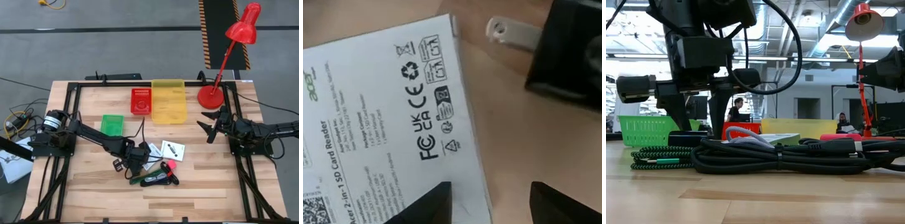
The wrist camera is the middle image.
How far are you from the white square paper packet near [343, 138]? Measure from the fingertips. (in metres) A rough figure will do. Tell me briefly.
Answer:
Close to 0.06 m.
